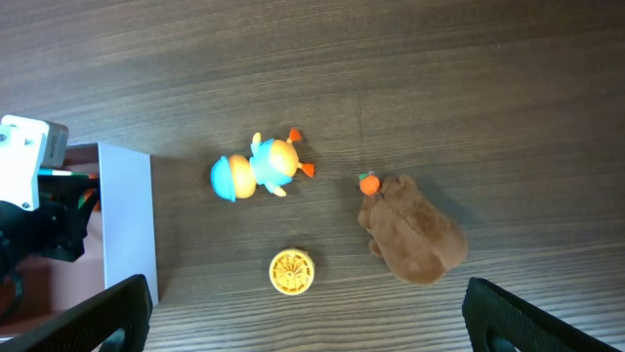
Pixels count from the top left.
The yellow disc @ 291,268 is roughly 51 mm across.
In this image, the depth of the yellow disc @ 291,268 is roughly 361 mm.
